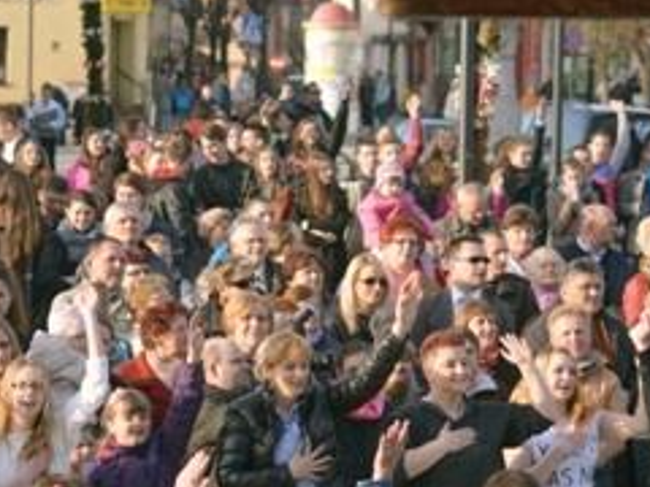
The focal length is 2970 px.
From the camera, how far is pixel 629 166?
2746cm

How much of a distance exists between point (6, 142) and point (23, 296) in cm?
1253

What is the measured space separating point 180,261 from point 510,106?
19558 mm

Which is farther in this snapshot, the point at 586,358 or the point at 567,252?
the point at 567,252

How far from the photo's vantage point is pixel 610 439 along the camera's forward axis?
37.1ft

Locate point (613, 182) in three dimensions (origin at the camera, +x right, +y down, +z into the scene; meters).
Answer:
(2.40, -0.51, 24.68)

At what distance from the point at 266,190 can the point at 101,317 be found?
8.05 m

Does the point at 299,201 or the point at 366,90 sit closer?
the point at 299,201

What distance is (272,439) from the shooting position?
1048 cm

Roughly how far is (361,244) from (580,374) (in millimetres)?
7453

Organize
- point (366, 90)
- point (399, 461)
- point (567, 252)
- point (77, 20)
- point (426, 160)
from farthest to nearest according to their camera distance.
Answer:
1. point (77, 20)
2. point (366, 90)
3. point (426, 160)
4. point (567, 252)
5. point (399, 461)

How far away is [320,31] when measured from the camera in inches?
2440

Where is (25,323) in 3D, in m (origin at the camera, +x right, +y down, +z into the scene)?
(-1.37, 0.37, 13.64)

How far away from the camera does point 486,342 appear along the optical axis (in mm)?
12286

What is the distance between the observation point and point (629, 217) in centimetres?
2502

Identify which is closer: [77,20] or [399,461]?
[399,461]

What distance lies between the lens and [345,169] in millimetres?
38398

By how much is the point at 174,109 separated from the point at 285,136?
26.7m

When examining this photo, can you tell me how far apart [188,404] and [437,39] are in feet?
177

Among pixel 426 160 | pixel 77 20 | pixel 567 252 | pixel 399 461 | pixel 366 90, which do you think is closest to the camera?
pixel 399 461

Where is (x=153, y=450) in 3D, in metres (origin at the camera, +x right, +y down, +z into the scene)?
(-0.61, 0.73, 10.45)

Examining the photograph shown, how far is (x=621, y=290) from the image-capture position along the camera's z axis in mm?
16813

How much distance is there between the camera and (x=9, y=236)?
1611 centimetres
